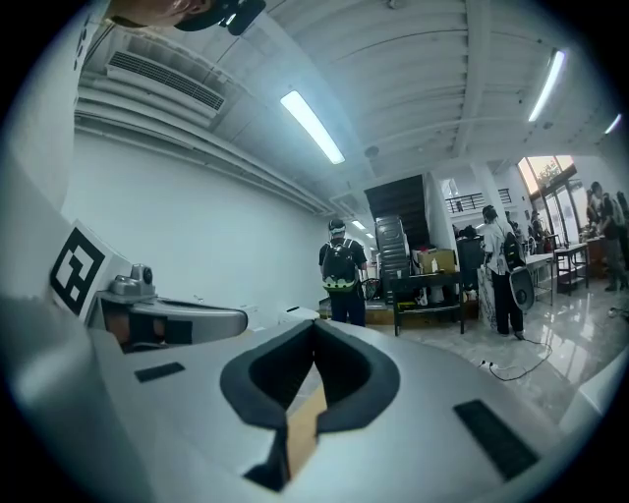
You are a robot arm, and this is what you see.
<question>Pixel column 332, row 182 or pixel column 361, row 148: which one is farther away from the camera?</question>
<answer>Of pixel column 332, row 182 and pixel column 361, row 148, the one farther from the camera is pixel column 332, row 182.</answer>
<question>Please determine how far apart pixel column 316, row 201 and pixel column 332, row 182 are.</question>
<answer>In the real scene, pixel column 316, row 201 and pixel column 332, row 182 are separated by 0.52 meters, point to point.</answer>
<question>Is the distance from the camera to pixel column 419, row 279 smaller than the distance from the camera to pixel column 181, row 215? Return a boolean.</question>
<answer>False</answer>
<question>Depth-wise, pixel column 275, row 156 or pixel column 343, row 253: which comes first?</question>
<answer>Comparing pixel column 275, row 156 with pixel column 343, row 253, the nearer to the camera is pixel column 343, row 253.</answer>
<question>i need the depth for pixel column 316, row 201</question>
<answer>Measured from the camera, pixel column 316, row 201 is 3.08 meters away.</answer>
<question>What's the as-the-crow-flies distance from pixel column 181, row 215 to pixel column 361, row 148?</question>
<answer>The segment joining pixel column 181, row 215 and pixel column 361, row 148 has a length of 2.35 meters.</answer>
<question>How far is pixel column 275, row 156 away from pixel column 343, row 253?</question>
<answer>distance from pixel column 275, row 156 to pixel column 343, row 253 is roughly 1.82 meters</answer>
